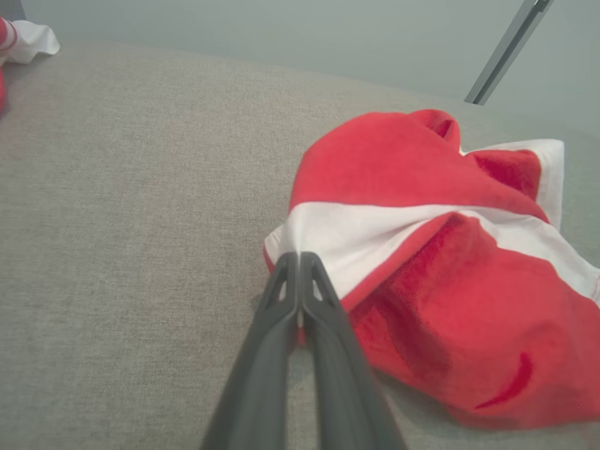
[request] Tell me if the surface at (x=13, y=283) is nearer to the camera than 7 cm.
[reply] nope
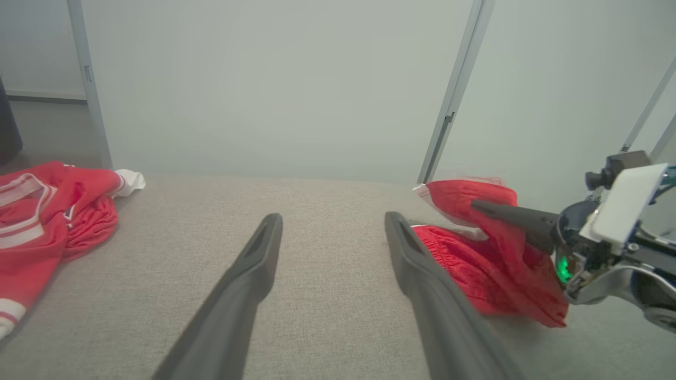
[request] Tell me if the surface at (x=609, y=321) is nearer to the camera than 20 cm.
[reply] nope
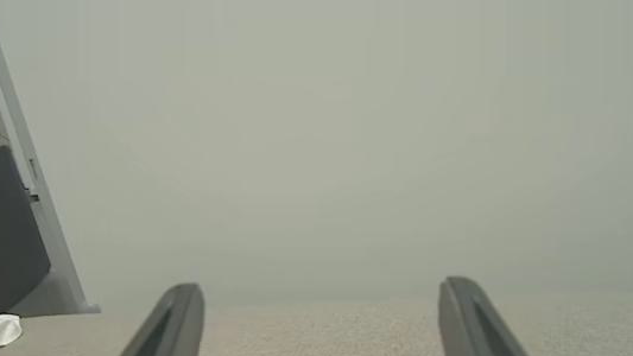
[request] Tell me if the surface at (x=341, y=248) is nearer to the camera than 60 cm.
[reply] nope
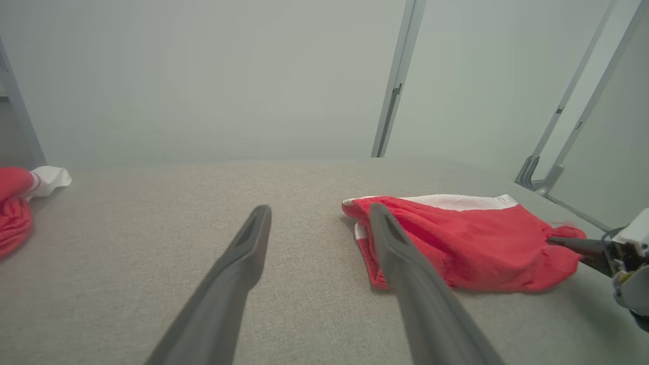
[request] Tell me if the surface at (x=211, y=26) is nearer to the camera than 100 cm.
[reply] yep
